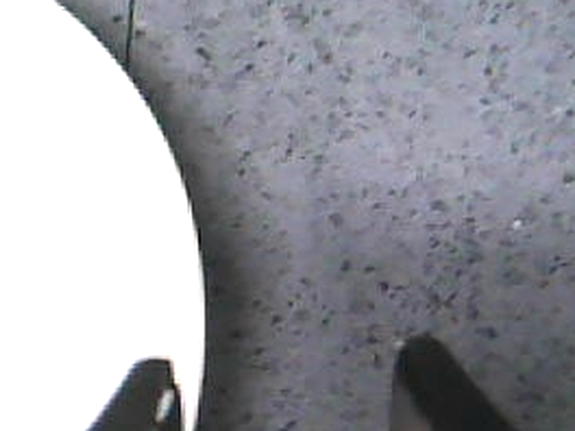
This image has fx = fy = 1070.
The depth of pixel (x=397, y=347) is 245 mm.
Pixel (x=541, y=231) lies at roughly 253 mm from the camera.
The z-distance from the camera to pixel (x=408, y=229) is 253 mm.
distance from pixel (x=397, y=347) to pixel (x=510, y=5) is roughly 93 mm
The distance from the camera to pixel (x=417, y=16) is 271 mm.
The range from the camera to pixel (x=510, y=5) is 272 mm.
